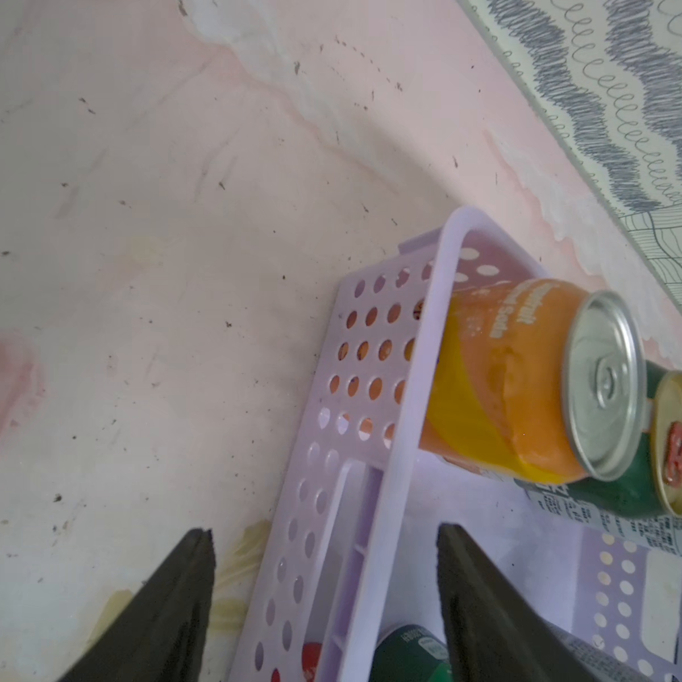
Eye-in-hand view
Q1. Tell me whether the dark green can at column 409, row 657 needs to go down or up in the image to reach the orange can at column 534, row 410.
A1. Up.

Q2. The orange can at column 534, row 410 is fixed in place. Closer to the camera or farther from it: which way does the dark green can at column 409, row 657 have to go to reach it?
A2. Closer.

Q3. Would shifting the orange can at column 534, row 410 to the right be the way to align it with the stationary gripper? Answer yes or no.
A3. No.

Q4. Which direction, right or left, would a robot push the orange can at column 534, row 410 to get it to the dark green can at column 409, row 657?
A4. Left.

